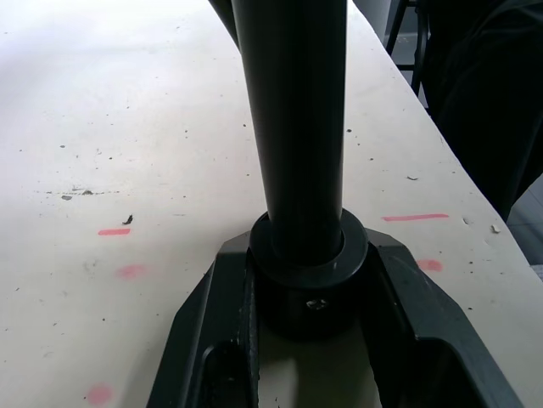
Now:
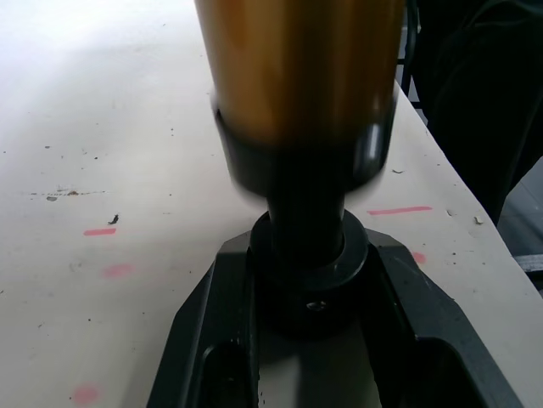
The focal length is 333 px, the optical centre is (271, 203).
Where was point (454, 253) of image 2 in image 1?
[471, 262]
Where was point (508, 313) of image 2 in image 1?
[527, 324]
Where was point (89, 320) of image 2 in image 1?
[103, 319]
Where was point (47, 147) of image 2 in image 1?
[62, 146]
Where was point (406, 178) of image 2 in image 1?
[421, 185]
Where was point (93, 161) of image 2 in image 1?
[108, 161]
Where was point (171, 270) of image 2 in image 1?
[185, 272]
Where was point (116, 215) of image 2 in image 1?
[131, 215]
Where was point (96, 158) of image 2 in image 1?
[110, 158]
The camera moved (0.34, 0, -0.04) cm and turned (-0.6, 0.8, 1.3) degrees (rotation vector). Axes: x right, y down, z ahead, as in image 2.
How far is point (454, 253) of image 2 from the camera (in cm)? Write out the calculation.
Same point in image 1: (471, 262)
Lens distortion: small
With the camera's turn undone = (471, 262) rotated by (0.6, -0.8, -1.3) degrees = (466, 253)
Parallax in x = 466 - 454 = 12 px
Pixels from centre = 466 - 271 = 195 px
Depth = (focal length * move right - pixels from centre * move ahead) / parallax = (333 * 0.34 - 195 * (-0.04)) / 12 = (113.22 - (-7.8)) / 12 = 121.02 / 12 = 10.1 cm
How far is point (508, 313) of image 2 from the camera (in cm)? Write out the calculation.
Same point in image 1: (527, 324)
Lens distortion: too large to triangulate
Depth: about 9.0 cm
